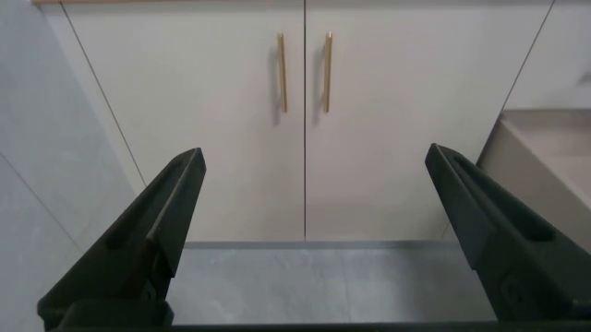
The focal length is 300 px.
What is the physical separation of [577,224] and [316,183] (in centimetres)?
50.0

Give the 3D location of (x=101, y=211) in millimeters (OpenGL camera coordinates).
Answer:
(-426, -88, -653)

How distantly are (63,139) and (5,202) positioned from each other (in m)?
0.149

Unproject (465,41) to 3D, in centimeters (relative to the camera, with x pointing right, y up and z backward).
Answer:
(31.1, 23.6, -53.4)

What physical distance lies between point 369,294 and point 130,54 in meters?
0.871

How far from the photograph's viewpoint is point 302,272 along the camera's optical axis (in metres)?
0.963

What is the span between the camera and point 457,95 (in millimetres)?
602

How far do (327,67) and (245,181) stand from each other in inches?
14.11

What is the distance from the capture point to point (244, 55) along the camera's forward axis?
21.89 inches

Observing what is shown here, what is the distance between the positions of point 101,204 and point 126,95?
0.247 m

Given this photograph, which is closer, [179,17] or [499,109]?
[179,17]

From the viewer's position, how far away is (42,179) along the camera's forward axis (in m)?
0.507

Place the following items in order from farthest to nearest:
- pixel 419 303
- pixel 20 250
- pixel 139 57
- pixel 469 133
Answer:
pixel 419 303 > pixel 469 133 > pixel 139 57 > pixel 20 250

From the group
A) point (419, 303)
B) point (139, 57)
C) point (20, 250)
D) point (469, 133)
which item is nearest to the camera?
point (20, 250)

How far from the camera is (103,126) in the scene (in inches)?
25.67

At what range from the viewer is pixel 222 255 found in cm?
101.3

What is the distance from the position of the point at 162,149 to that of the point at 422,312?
83.2 centimetres

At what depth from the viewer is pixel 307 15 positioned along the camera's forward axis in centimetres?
51.1

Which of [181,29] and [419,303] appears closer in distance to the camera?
[181,29]

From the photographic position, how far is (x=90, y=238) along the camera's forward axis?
2.022 feet

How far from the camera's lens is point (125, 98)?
61.0 centimetres

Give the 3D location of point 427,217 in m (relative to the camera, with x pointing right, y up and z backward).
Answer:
(0.377, -0.129, -0.849)

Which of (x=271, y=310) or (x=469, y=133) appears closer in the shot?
(x=469, y=133)
